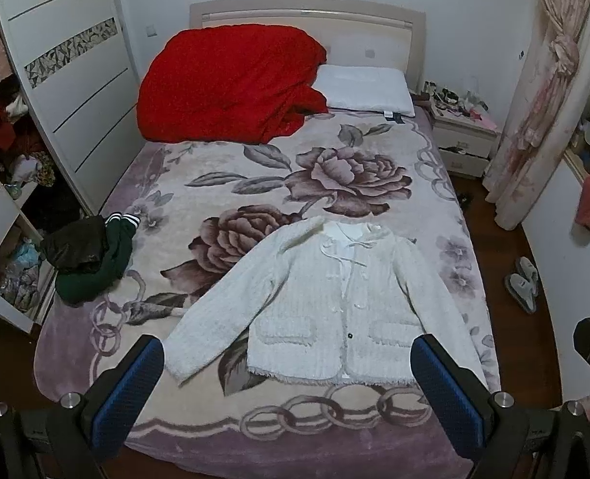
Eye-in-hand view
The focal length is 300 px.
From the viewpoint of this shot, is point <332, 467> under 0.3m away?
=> no
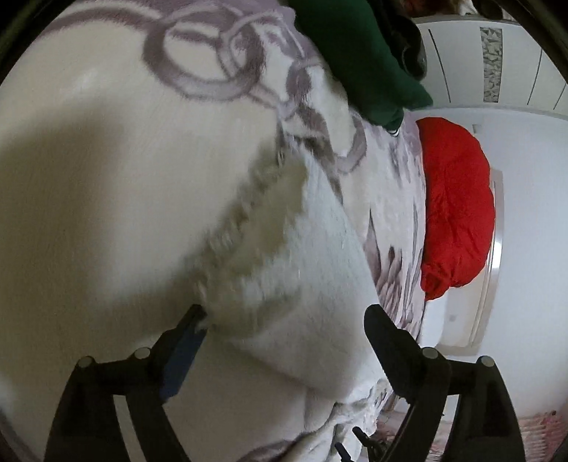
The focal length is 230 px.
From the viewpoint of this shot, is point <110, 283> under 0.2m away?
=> yes
